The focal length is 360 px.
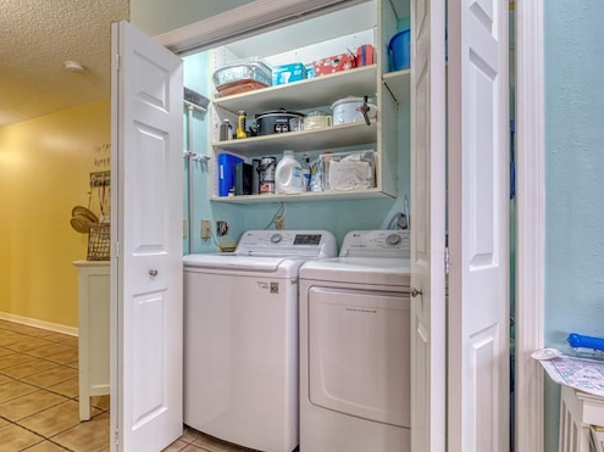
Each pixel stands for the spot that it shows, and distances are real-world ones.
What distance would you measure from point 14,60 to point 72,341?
2580 millimetres

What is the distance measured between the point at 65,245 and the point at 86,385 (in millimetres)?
2269

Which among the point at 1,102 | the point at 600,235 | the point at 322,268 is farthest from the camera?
the point at 1,102

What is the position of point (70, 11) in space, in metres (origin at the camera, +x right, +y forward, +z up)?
(-1.46, 2.14, 1.35)

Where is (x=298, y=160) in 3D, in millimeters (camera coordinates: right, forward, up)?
(-34, 2437, 442)

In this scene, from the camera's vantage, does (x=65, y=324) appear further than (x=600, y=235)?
Yes

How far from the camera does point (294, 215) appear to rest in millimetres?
2434

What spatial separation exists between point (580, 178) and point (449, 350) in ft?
2.53

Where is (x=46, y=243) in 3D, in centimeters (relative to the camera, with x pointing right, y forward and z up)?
(-284, 376, -19)

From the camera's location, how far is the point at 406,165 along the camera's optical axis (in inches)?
83.8

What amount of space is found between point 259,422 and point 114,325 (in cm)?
80

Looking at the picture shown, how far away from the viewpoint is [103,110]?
11.5ft

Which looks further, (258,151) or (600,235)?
(258,151)

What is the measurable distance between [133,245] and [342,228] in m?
1.26

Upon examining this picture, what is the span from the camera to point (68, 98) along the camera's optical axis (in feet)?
11.3

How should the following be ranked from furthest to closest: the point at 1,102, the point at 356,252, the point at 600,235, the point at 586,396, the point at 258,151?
the point at 1,102, the point at 258,151, the point at 356,252, the point at 600,235, the point at 586,396

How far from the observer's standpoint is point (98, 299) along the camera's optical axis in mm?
1961

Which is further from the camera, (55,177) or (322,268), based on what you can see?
(55,177)

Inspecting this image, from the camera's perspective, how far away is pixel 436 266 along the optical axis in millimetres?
1009

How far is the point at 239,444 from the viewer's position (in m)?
1.72

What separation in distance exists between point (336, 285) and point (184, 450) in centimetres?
112

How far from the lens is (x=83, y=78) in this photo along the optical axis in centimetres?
305

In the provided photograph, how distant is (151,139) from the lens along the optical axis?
1630mm
